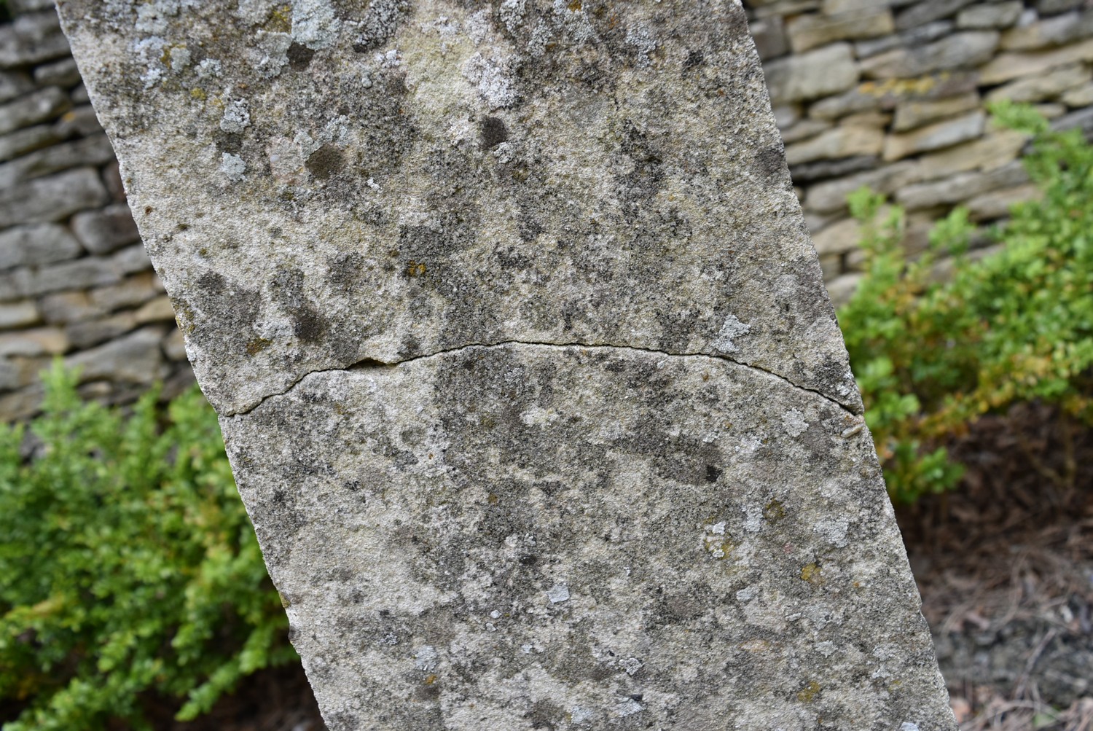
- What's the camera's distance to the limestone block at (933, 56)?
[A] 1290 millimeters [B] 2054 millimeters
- [B]
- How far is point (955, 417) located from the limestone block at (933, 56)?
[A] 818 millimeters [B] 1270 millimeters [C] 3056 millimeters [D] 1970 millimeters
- [A]
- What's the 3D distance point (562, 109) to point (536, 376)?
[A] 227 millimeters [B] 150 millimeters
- [A]
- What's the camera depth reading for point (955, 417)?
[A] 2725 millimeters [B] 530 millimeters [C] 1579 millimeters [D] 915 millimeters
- [C]
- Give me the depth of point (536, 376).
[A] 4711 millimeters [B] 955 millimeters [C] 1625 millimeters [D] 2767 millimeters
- [B]
